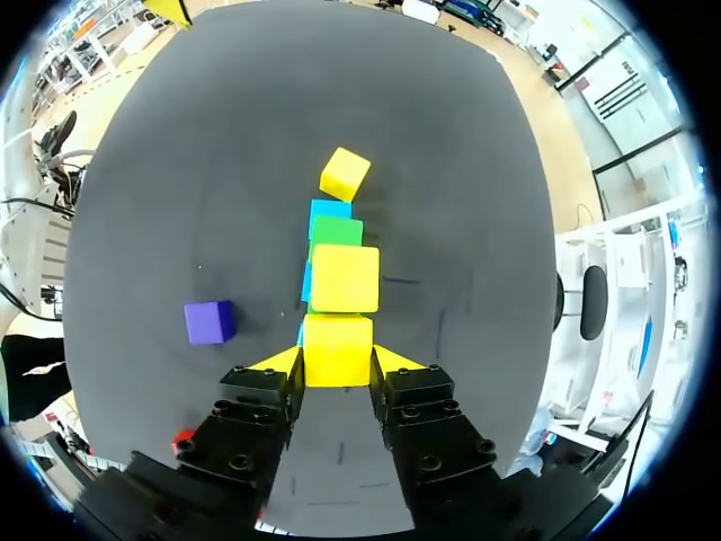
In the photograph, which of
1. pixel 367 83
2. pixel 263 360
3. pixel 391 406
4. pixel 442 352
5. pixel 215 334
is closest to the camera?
pixel 391 406

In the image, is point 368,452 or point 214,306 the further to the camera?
point 368,452

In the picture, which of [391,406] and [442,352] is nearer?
[391,406]

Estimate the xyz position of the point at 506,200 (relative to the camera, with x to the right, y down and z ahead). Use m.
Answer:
(0.196, -0.077, 0.235)

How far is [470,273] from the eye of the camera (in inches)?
8.45

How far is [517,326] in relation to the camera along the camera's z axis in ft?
0.716

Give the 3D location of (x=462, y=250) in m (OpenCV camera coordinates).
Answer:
(0.116, -0.012, 0.216)

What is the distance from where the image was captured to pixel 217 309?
150 millimetres

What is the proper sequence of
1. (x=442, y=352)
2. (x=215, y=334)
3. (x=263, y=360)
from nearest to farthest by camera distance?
1. (x=215, y=334)
2. (x=263, y=360)
3. (x=442, y=352)

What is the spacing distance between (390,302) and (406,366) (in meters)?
0.118

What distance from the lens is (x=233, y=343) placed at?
0.175m

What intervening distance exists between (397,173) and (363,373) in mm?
184

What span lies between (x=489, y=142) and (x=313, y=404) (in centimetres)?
36.2

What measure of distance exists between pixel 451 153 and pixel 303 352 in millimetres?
249

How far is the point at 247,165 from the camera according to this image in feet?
0.635

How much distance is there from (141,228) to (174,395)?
0.166m

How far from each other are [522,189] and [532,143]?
0.126m

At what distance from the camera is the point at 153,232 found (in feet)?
0.565

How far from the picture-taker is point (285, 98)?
208 millimetres

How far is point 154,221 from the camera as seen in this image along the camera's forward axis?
0.569 feet

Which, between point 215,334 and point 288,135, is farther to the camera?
point 288,135

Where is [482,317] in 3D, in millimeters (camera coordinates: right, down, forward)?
(141, 56, 212)

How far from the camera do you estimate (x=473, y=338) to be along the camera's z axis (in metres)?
0.207
